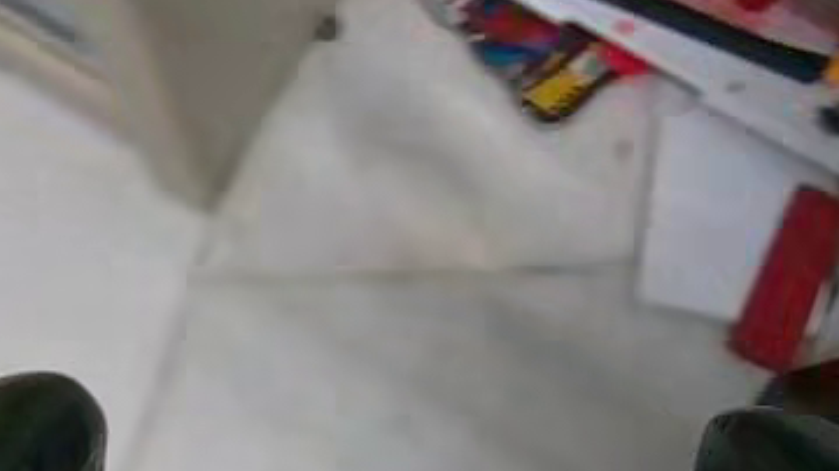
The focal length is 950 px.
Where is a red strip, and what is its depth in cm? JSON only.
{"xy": [791, 273], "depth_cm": 66.3}
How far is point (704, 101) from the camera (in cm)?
66.6
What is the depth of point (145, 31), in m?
0.39
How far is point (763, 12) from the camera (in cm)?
62.8
